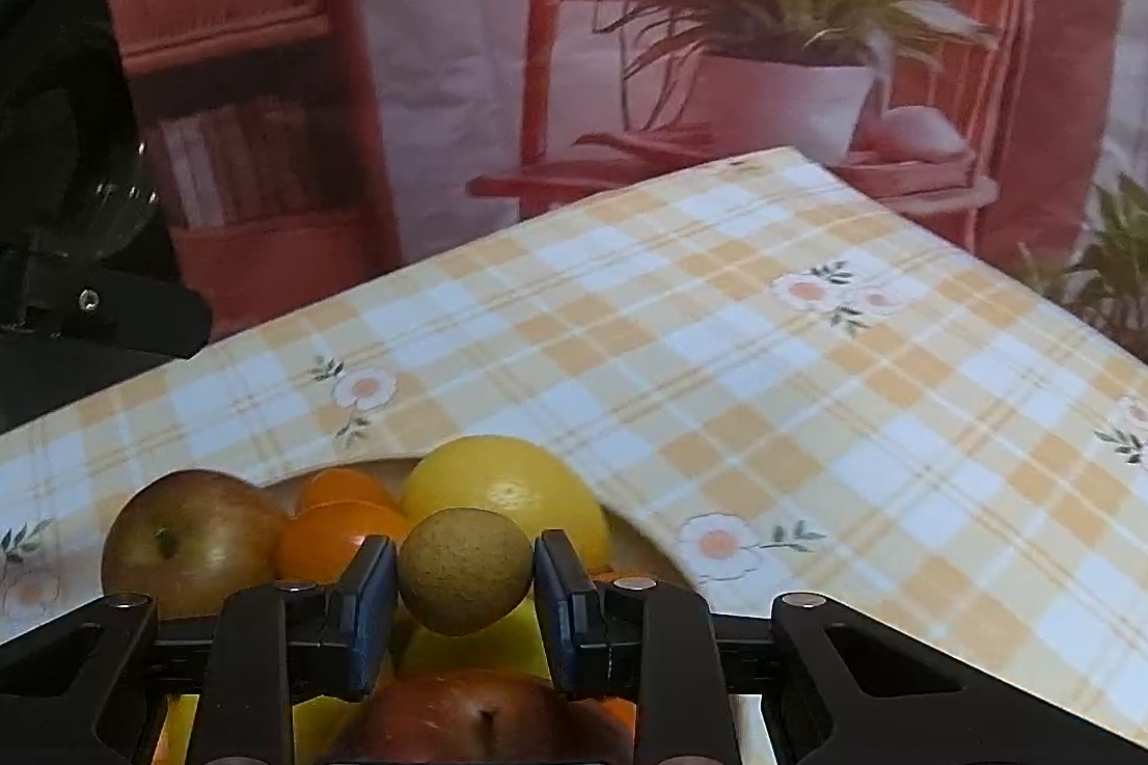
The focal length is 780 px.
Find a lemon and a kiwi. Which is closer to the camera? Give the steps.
Lemon: pixel (502, 474), depth ~ 21.5 cm
Kiwi: pixel (462, 563), depth ~ 13.5 cm
Depths: 13.5 < 21.5
Closer: kiwi
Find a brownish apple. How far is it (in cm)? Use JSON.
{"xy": [197, 535], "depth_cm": 19.9}
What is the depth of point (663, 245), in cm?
42.1
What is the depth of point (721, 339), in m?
0.344
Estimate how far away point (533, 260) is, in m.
0.420
